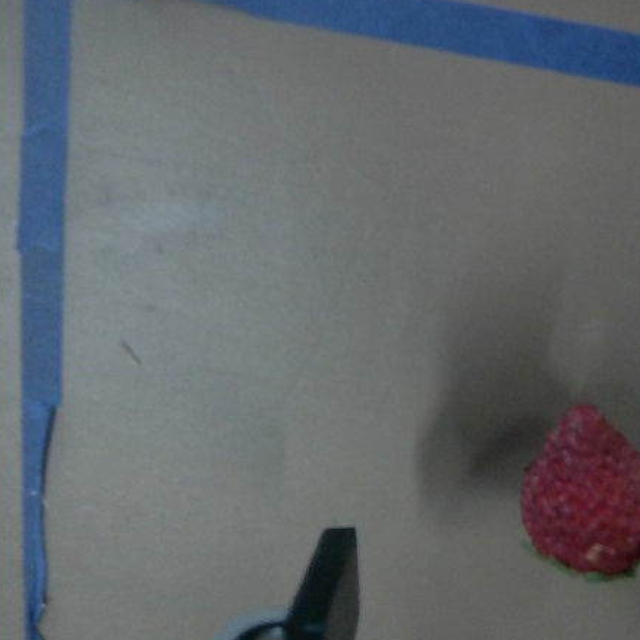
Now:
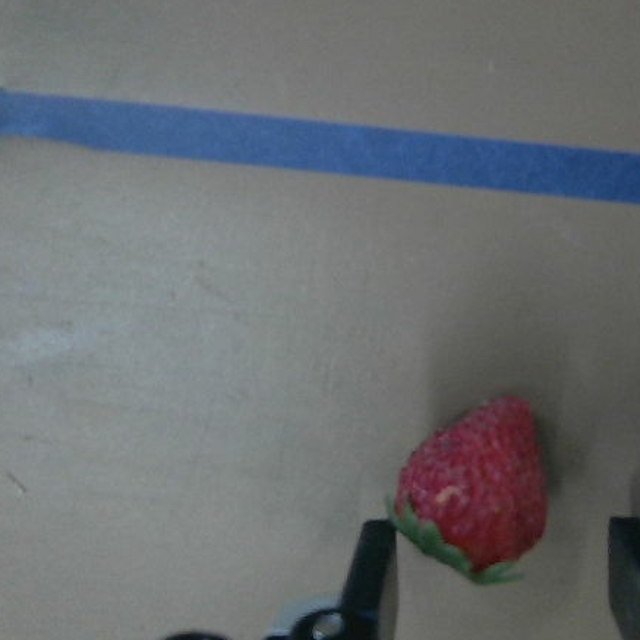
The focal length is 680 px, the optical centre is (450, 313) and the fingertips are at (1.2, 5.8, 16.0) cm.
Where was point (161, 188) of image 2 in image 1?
[322, 62]
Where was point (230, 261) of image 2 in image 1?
[379, 141]
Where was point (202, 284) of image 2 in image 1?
[348, 163]
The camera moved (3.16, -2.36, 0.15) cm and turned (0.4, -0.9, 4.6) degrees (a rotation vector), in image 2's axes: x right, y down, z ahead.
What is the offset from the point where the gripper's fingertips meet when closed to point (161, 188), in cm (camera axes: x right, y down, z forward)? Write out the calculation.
Match in image 1: (322, 62)
Lens distortion: small
Without the rotation = (322, 62) rotated by (-0.4, 0.9, -4.6) degrees = (314, 79)
Parallax in x = 314 - 161 = 153 px
Pixels from centre = 314 - 450 = -136 px
Depth = (focal length · move right - pixels from centre · move ahead) / parallax = (680 · 3.16 - (-136) · 0.15) / 153 = (2148.8 - (-20.4)) / 153 = 2169.2 / 153 = 14.2 cm
Right of the camera = (x - centre x) · depth / focal length = (161 - 450) · 14.2 / 680 = -6.0 cm
Down from the camera = (y - centre y) · depth / focal length = (188 - 313) · 14.2 / 680 = -2.6 cm
From the fingertips = (right, down, depth) - fingertips = (-6.0, -2.6, 14.2) - (1.2, 5.8, 16.0) = (-7.2, -8.4, -1.8) cm
If I closed now, would that point be between the fingertips? no
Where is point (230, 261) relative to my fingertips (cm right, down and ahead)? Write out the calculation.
Match in image 1: (379, 141)
Lens distortion: small
Without the rotation = (379, 141) rotated by (-0.4, 0.9, -4.6) degrees = (377, 152)
Parallax in x = 377 - 230 = 147 px
Pixels from centre = 377 - 450 = -73 px
Depth = (focal length · move right - pixels from centre · move ahead) / parallax = (680 · 3.16 - (-73) · 0.15) / 147 = (2148.8 - (-10.95)) / 147 = 2159.75 / 147 = 14.7 cm
Right of the camera = (x - centre x) · depth / focal length = (230 - 450) · 14.7 / 680 = -4.8 cm
Down from the camera = (y - centre y) · depth / focal length = (261 - 313) · 14.7 / 680 = -1.1 cm
From the fingertips = (right, down, depth) - fingertips = (-4.8, -1.1, 14.7) - (1.2, 5.8, 16.0) = (-6.0, -6.9, -1.3) cm
If I closed now, would that point be between the fingertips? no
